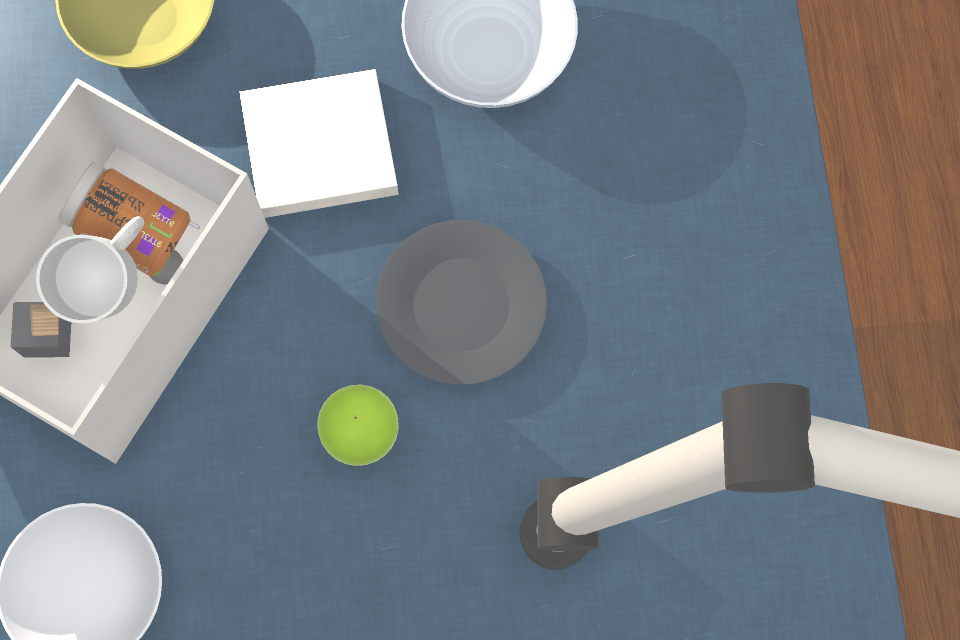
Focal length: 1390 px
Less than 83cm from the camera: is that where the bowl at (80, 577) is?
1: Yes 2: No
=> 2
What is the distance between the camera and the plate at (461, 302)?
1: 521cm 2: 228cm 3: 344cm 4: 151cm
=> 4
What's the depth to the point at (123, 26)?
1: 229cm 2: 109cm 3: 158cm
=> 3
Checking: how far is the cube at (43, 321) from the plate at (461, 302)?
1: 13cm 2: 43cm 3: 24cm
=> 2
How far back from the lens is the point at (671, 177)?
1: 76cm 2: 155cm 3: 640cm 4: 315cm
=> 2
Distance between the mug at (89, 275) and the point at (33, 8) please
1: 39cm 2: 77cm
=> 1
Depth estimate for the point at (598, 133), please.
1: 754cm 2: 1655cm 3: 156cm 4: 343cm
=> 3
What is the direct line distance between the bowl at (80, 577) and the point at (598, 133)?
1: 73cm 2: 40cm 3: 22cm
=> 1
